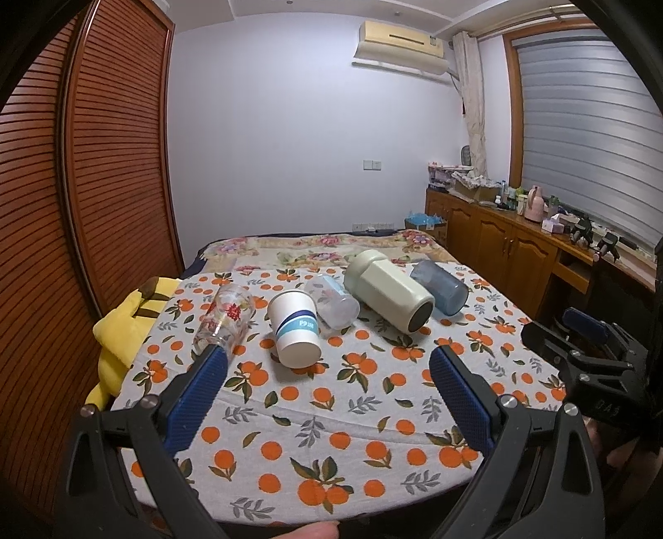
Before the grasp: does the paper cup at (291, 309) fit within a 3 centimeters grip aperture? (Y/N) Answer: N
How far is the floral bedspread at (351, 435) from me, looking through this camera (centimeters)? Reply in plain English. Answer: It's about 21.7 centimeters away.
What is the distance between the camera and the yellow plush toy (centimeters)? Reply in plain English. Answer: The yellow plush toy sits about 40.6 centimeters away.
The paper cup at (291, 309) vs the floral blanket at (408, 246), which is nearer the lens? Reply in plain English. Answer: That would be the paper cup.
